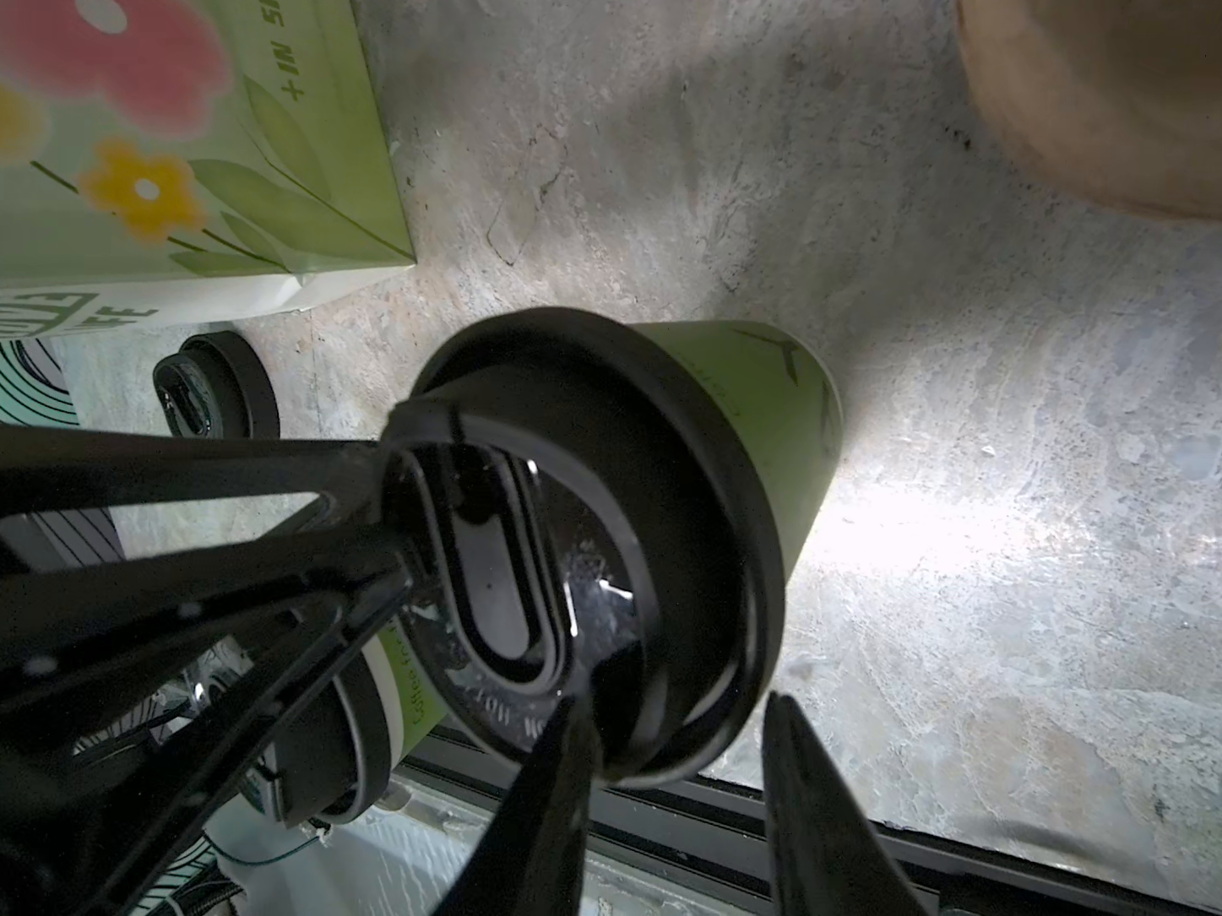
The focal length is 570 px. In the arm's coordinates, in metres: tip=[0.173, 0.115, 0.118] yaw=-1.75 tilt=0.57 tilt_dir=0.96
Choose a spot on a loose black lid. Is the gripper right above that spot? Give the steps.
Loose black lid: pixel (218, 393)
Going straight down, the gripper lands at: (669, 728)
Offset right in the image ~ -0.373 m
Offset up in the image ~ -0.006 m (as if seen from straight overhead; perspective puts the point's pixel above the landing spot)
Image right, in the arm's axes = (cos(yaw), sin(yaw)) = (cos(-1.75), sin(-1.75)) = (-0.178, -0.984)
Image up, in the arm's axes = (-sin(yaw), cos(yaw)) = (0.984, -0.178)
Move = offset right * image right + offset up * image up = -0.373 * (-0.178, -0.984) + (-0.006) * (0.984, -0.178) = (0.060, 0.368) m
Goal = tip + move = (0.173, 0.115) + (0.060, 0.368) = (0.233, 0.483) m
Distance to move = sqrt(0.060**2 + 0.368**2) = 0.373 m
Lined up (within 0.02 m)? 0.373 >= 0.02, so no
